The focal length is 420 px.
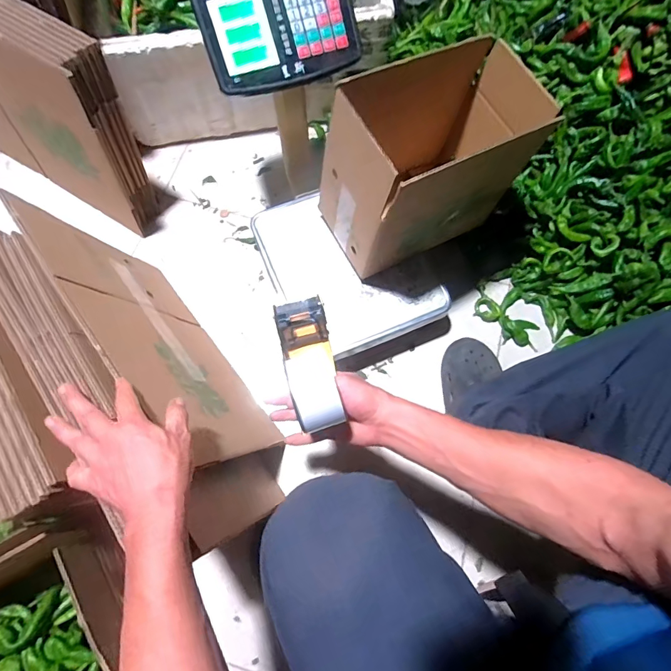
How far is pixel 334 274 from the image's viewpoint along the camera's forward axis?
79.2 centimetres

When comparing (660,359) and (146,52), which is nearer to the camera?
(660,359)

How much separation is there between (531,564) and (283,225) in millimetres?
736

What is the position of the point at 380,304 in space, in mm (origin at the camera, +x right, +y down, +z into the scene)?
(85, -58, 790)

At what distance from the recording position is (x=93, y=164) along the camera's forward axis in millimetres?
781

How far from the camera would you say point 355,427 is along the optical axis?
19.53 inches

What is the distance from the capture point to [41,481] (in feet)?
1.409

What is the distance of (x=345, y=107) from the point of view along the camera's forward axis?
57.1cm

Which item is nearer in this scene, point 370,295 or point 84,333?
point 84,333

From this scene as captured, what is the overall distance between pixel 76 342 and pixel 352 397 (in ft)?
1.047

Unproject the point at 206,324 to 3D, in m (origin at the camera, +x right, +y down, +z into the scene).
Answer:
(-0.261, -0.022, 0.854)

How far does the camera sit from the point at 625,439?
0.415 m

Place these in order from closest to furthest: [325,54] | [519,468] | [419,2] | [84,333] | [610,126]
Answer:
1. [519,468]
2. [84,333]
3. [325,54]
4. [610,126]
5. [419,2]

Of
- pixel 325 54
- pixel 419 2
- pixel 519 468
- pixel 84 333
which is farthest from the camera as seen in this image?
pixel 419 2

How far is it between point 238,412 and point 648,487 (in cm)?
53.5

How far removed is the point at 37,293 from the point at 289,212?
1.529 feet

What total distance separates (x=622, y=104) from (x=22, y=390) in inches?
40.74

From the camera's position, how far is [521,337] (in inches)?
32.65

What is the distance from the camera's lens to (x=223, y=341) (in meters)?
0.848

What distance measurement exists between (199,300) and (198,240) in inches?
5.73

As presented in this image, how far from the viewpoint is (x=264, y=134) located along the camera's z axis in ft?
3.456

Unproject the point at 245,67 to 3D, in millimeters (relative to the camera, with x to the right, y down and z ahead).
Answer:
(-142, -422, 669)

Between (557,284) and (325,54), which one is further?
(557,284)
